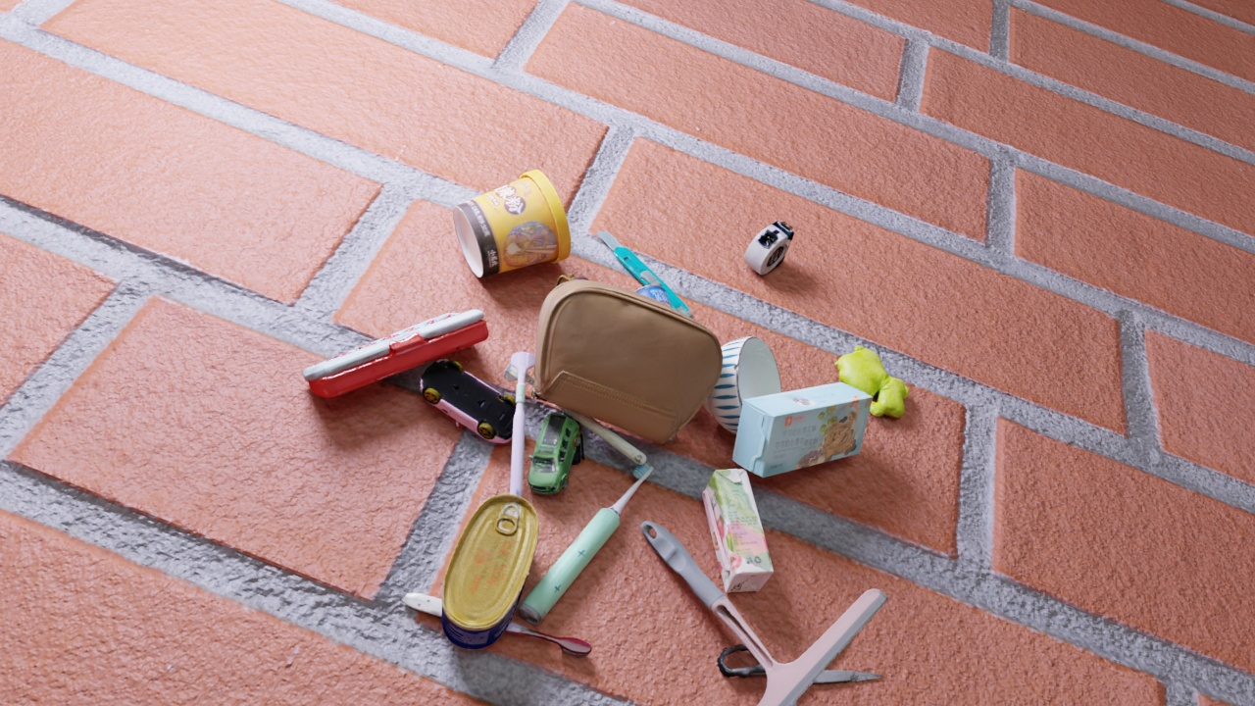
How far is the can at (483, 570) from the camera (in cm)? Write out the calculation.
Opposite edges: (515, 494), (460, 646)
Real size across the view ≈ 15.5 cm
Size in the image = √((515 - 460)² + (646 - 494)²) = 162 px
Focal length ≈ 900 px
Depth = focal length · real size / size in the image = 900 · 15.5 / 162 = 86.1 cm
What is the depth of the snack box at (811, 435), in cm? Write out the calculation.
Opposite edges: (734, 441), (868, 416)
Real size across the view ≈ 15.4 cm
Size in the image = √((868 - 734)² + (441 - 416)²) = 136 px
Depth = focal length · real size / size in the image = 900 · 15.4 / 136 = 101.9 cm
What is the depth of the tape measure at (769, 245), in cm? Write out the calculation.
Opposite edges: (786, 222), (752, 270)
Real size across the view ≈ 8.0 cm
Size in the image = √((786 - 752)² + (270 - 222)²) = 59 px
Depth = focal length · real size / size in the image = 900 · 8.0 / 59 = 122.0 cm
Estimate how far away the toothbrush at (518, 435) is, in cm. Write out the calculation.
Opposite edges: (523, 351), (510, 494)
Real size across the view ≈ 15.4 cm
Size in the image = √((523 - 510)² + (494 - 351)²) = 144 px
Depth = focal length · real size / size in the image = 900 · 15.4 / 144 = 96.2 cm
